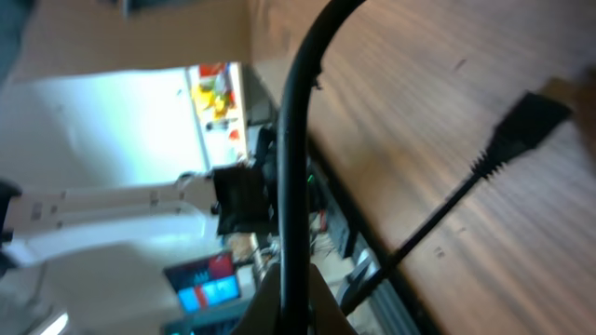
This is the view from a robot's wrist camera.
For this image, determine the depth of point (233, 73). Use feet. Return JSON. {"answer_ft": 6.8}
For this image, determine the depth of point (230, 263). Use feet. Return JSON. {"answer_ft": 5.4}
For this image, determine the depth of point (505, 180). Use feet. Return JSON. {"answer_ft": 0.6}
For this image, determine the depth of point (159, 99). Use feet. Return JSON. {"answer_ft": 8.1}
